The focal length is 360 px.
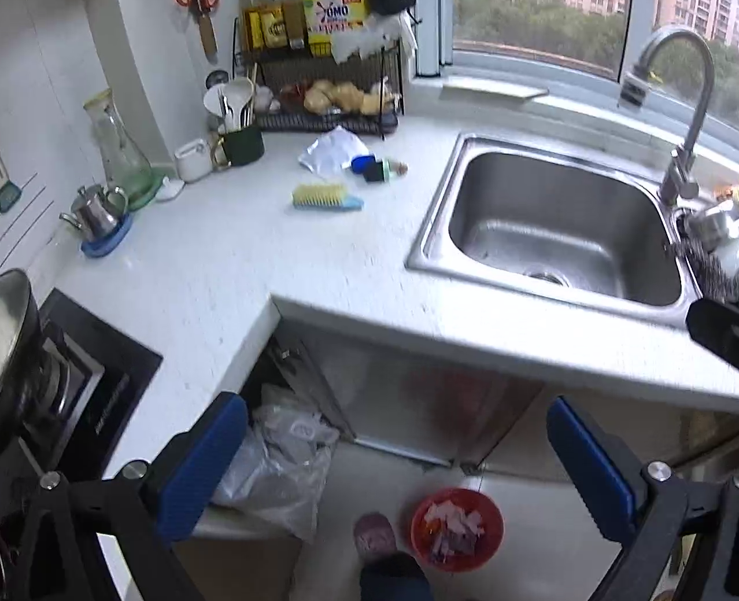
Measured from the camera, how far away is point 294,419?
0.825 metres

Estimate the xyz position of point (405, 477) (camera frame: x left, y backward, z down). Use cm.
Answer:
(-10.2, -97.6, 53.8)

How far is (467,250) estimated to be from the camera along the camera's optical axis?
2.366 feet

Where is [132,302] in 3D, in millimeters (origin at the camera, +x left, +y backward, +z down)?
(376, -468, 6)

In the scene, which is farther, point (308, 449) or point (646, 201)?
point (308, 449)

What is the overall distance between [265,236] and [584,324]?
0.463 m

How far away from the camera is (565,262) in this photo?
2.242 feet

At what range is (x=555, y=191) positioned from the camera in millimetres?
653

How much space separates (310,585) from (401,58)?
1394 mm

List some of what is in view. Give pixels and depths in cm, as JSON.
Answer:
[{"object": "yellow scrub brush", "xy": [325, 198], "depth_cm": 52.9}, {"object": "steel sink", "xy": [557, 227], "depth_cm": 71.2}, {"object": "crumpled white wrapper", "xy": [331, 148], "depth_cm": 62.3}, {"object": "white worktop", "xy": [250, 273], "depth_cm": 47.6}, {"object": "red bin", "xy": [457, 528], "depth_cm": 76.4}]

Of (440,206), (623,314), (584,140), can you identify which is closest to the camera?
(623,314)

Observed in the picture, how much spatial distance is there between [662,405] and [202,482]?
58.0cm

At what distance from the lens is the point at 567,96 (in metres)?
0.626

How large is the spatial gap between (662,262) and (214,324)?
2.366ft

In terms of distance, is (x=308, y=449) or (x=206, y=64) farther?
(x=308, y=449)

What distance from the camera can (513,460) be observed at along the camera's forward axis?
0.763 metres

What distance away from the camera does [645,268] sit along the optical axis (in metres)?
0.528

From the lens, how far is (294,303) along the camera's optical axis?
1.453 feet
